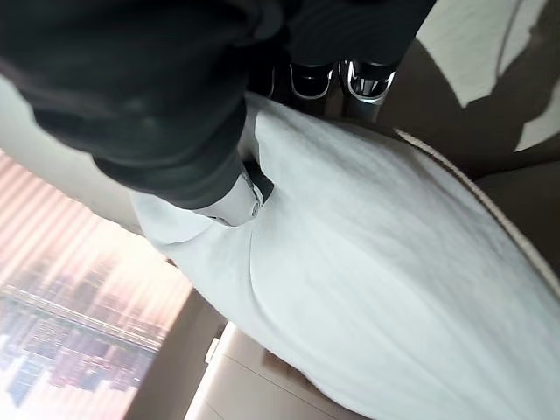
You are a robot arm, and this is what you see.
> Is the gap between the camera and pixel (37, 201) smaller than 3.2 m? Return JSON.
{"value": true}
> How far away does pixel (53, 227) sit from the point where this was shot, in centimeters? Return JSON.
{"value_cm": 143.9}
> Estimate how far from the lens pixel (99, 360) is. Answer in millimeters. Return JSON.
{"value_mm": 1503}
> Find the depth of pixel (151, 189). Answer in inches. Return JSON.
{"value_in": 3.3}
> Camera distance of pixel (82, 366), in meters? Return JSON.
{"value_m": 1.458}
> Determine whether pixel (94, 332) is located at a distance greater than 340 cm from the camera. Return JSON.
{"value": false}
